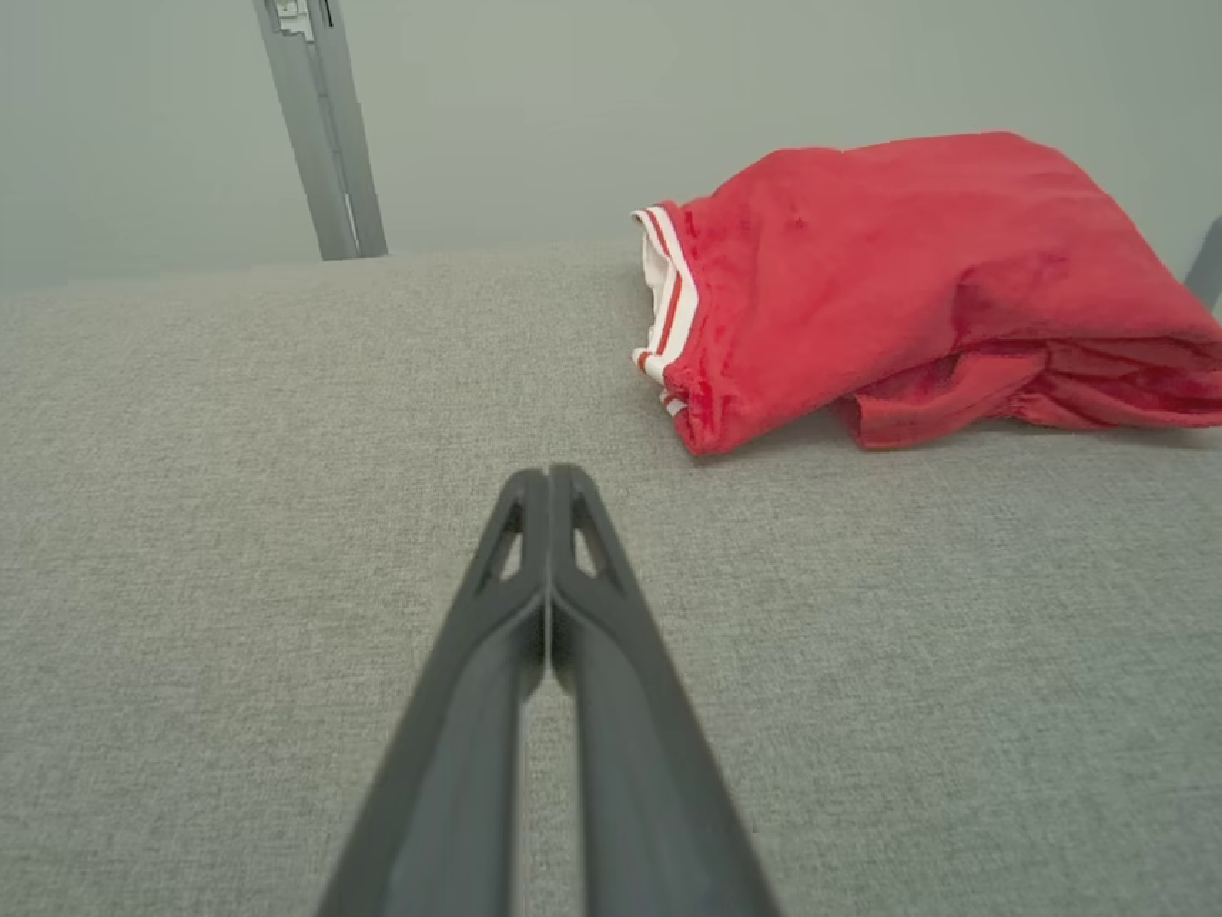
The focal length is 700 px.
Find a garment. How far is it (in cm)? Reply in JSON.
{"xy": [924, 284], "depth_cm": 24.2}
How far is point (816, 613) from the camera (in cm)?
20.7
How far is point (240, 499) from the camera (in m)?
0.259
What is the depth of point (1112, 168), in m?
0.677
